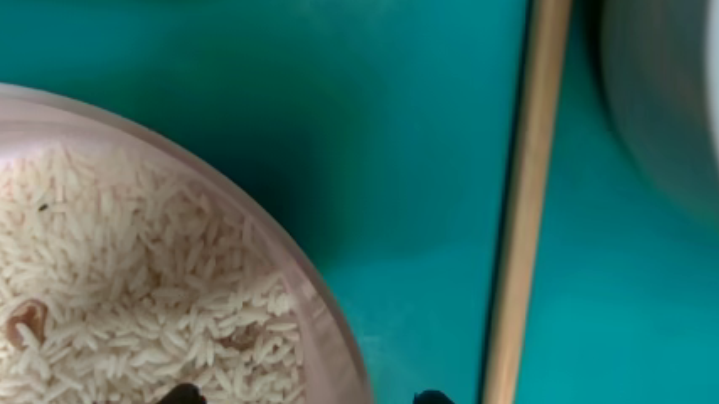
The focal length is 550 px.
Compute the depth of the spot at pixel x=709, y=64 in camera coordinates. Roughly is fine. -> 8 centimeters
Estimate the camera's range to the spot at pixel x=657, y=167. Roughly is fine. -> 11 centimeters
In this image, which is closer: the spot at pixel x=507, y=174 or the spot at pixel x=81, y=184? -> the spot at pixel x=81, y=184
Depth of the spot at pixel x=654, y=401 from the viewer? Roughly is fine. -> 15 centimeters
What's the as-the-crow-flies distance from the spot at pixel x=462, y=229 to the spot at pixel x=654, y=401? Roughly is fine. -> 7 centimeters
